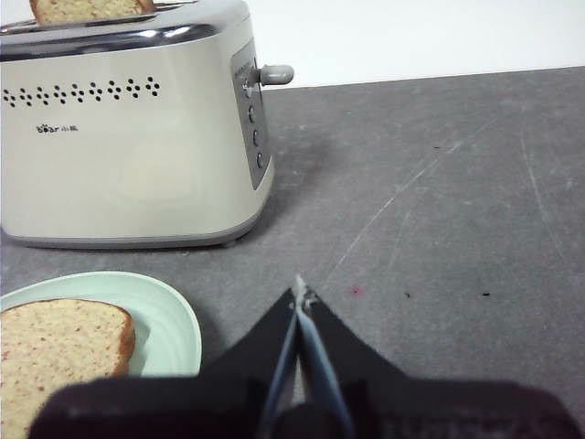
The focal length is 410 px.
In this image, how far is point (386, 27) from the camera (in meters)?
0.68

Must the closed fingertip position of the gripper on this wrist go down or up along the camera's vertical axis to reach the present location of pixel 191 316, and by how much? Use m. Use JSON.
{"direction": "down", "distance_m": 0.037}

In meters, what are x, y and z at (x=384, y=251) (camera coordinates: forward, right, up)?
(0.338, 0.069, -0.027)

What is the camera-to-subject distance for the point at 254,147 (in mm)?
350

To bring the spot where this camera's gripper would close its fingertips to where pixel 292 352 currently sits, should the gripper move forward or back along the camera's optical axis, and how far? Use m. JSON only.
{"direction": "back", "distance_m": 0.025}

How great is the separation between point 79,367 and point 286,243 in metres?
0.18

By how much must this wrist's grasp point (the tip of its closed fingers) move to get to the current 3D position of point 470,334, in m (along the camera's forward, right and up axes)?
(0.127, 0.107, -0.047)

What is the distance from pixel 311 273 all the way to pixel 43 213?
9.04 inches

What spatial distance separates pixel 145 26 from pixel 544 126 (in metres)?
0.46

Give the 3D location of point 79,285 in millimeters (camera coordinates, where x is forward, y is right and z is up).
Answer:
(306, -162, -50)

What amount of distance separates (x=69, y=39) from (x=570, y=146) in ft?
1.59

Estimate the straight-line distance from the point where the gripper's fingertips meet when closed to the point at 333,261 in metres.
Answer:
0.20

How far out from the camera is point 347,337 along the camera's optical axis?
9.6cm

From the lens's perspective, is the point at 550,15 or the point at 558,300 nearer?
the point at 558,300

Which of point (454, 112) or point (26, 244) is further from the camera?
point (454, 112)

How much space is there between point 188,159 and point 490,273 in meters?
0.24

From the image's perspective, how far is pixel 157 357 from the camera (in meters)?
0.27

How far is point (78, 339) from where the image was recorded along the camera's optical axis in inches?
10.34

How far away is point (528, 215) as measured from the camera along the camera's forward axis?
0.36 metres

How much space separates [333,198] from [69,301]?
0.800ft

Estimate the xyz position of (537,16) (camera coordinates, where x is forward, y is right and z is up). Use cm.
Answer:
(64.3, 37.1, 31.6)

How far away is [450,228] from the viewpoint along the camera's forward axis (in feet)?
1.16

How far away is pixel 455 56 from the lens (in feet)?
2.26

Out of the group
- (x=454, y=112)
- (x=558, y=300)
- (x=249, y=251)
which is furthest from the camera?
(x=454, y=112)

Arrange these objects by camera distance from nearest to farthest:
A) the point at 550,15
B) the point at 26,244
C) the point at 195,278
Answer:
the point at 195,278
the point at 26,244
the point at 550,15

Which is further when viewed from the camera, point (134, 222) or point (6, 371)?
point (134, 222)

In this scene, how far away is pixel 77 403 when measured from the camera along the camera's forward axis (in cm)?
5.3
